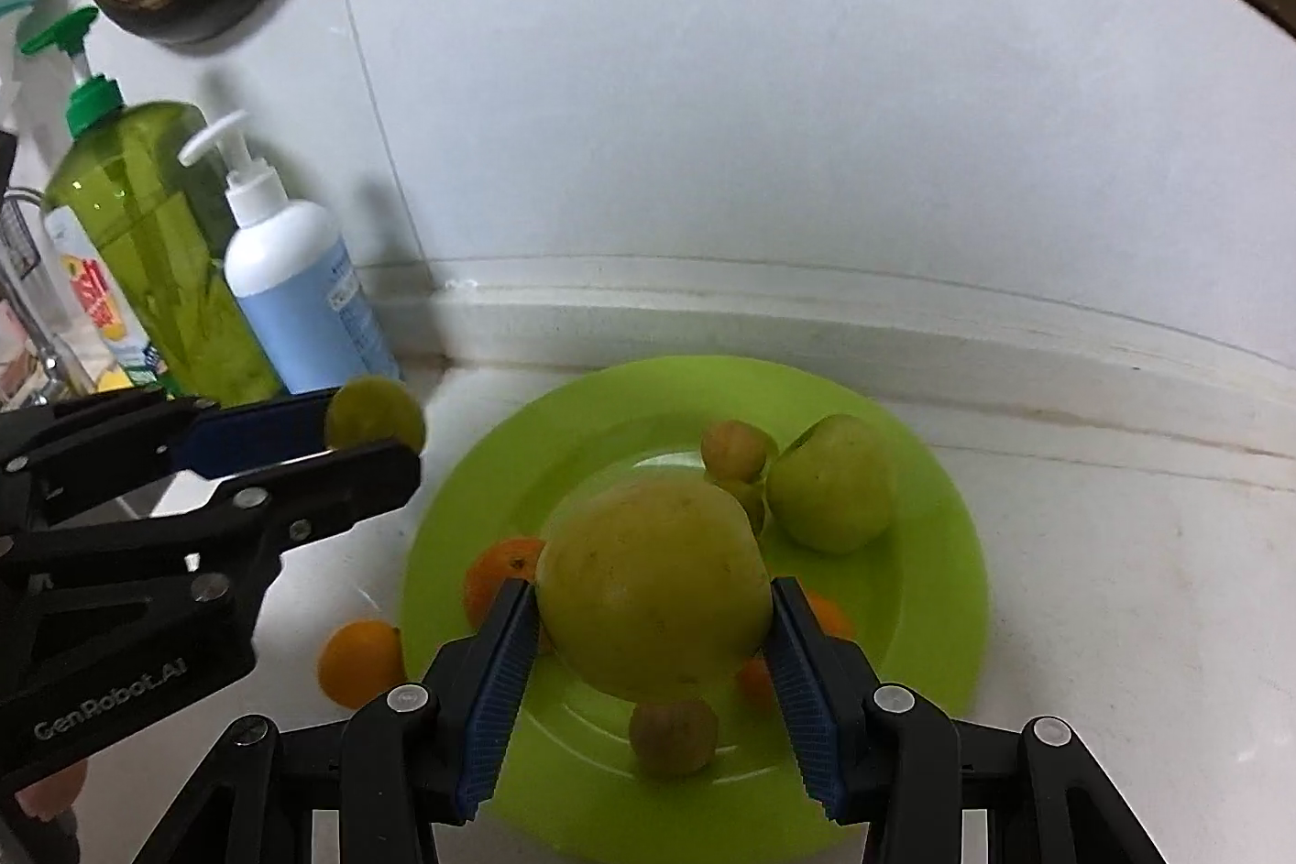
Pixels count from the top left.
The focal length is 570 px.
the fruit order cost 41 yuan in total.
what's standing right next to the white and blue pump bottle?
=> a green pump bottle
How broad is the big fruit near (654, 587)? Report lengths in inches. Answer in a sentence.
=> I'd say 1.8 inches.
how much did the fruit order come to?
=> it came to 41 yuan.
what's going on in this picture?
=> a black two-jawed gripper is holding a big yellow-green fruit above a plate of fruit on a white counter, with another gripper and some pump bottles off to the left.
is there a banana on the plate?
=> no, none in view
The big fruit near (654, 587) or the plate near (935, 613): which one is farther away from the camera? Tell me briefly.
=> The plate, I'd say.
